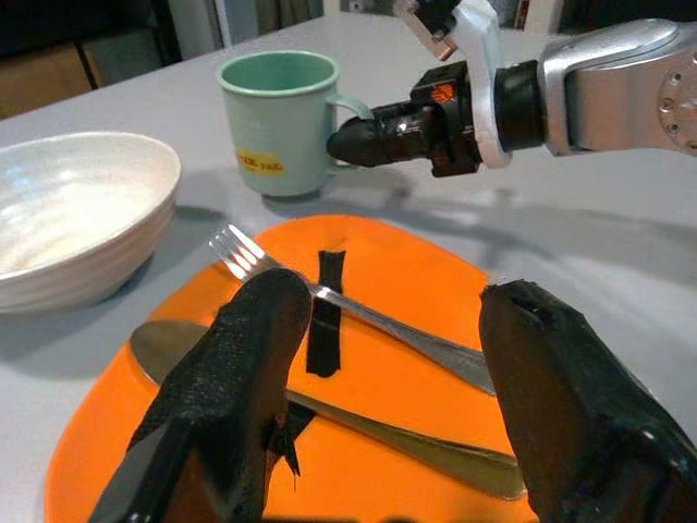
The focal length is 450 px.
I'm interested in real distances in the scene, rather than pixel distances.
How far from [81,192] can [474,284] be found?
27.7 centimetres

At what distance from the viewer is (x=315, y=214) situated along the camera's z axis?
34.2cm

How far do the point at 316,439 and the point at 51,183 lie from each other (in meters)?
0.262

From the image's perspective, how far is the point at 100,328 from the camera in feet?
0.860

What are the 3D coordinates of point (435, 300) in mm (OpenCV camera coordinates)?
(49, 23, 261)

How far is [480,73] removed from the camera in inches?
9.04

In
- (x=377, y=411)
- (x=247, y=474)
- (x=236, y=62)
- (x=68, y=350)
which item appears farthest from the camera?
(x=236, y=62)

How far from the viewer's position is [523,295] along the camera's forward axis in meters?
0.087

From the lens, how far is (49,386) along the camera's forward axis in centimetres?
23.3

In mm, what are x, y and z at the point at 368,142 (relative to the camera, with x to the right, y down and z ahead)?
(11, -76, 284)

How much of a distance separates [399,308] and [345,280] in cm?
3.9

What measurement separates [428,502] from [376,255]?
15.2cm

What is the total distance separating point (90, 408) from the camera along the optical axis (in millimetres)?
207

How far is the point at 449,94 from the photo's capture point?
0.245 meters

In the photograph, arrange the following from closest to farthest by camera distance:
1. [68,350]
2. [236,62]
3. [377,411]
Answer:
[377,411]
[68,350]
[236,62]

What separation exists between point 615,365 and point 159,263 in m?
0.295

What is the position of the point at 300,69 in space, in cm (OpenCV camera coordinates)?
(-3.9, -14.3, 33.1)

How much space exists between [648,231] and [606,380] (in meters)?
0.305

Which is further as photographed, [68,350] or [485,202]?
[485,202]

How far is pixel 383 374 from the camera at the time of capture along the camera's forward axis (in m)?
0.226

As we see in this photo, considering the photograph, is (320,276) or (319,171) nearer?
(320,276)

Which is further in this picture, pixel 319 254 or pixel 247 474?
pixel 319 254

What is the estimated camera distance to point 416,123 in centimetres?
25.8
